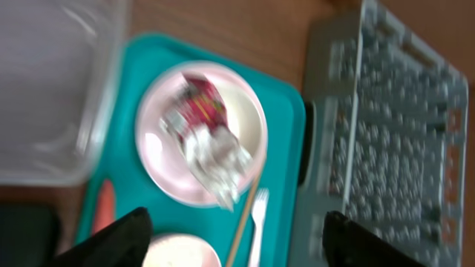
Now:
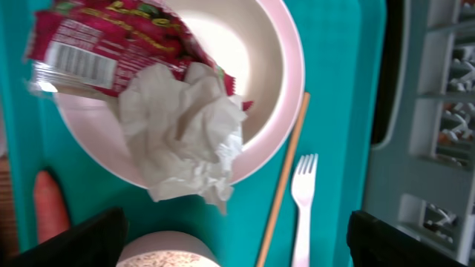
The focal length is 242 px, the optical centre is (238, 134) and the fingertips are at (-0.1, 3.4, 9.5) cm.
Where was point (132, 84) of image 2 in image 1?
[190, 133]
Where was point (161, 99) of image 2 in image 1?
[204, 143]
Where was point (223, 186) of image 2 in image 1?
[234, 191]
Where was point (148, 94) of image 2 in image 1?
[199, 140]
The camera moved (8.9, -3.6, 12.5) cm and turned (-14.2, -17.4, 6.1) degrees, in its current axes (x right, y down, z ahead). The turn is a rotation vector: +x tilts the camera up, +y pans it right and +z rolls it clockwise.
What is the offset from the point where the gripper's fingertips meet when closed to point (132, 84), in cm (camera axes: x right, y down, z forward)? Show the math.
In image 1: (190, 133)
Lens distortion: small
Corrected for the turn = (190, 133) rotated by (14.2, 17.4, -6.1) degrees = (261, 73)
Shift in x = 261 - 132 = 129 px
Pixels from centre = 261 - 238 = 23 px
Depth = (focal length * move right - pixels from centre * move ahead) / shift = (242 * 8.9 - 23 * 12.5) / 129 = (2153.8 - 287.5) / 129 = 1866.3 / 129 = 14.5 cm
Right of the camera = (x - centre x) * depth / focal length = (132 - 238) * 14.5 / 242 = -6.4 cm
Down from the camera = (y - centre y) * depth / focal length = (84 - 134) * 14.5 / 242 = -3.0 cm
From the fingertips = (right, down, depth) - fingertips = (-6.4, -3.0, 14.5) - (-0.1, 3.4, 9.5) = (-6.3, -6.4, 5.0) cm
Between the fingers? no
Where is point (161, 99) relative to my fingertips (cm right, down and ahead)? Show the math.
In image 1: (204, 143)
Lens distortion: small
Corrected for the turn = (204, 143) rotated by (14.2, 17.4, -6.1) degrees = (276, 81)
Shift in x = 276 - 161 = 115 px
Pixels from centre = 276 - 238 = 38 px
Depth = (focal length * move right - pixels from centre * move ahead) / shift = (242 * 8.9 - 38 * 12.5) / 115 = (2153.8 - 475) / 115 = 1678.8 / 115 = 14.6 cm
Right of the camera = (x - centre x) * depth / focal length = (161 - 238) * 14.6 / 242 = -4.6 cm
Down from the camera = (y - centre y) * depth / focal length = (99 - 134) * 14.6 / 242 = -2.1 cm
From the fingertips = (right, down, depth) - fingertips = (-4.6, -2.1, 14.6) - (-0.1, 3.4, 9.5) = (-4.5, -5.5, 5.1) cm
Between the fingers? no
